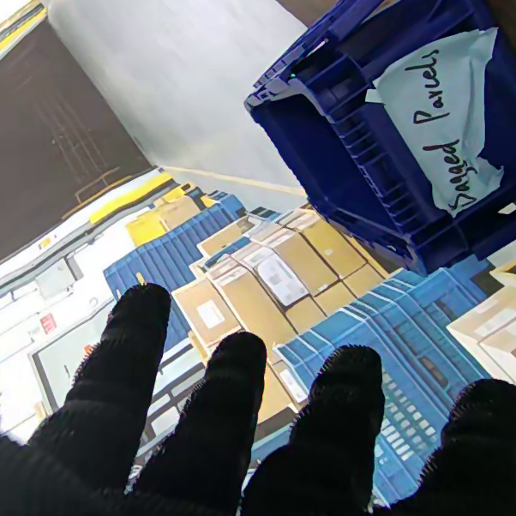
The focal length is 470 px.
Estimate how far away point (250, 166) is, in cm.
69.8
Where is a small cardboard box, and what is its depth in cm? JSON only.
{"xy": [213, 321], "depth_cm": 58.5}
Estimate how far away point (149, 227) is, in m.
0.690
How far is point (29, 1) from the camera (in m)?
1.017
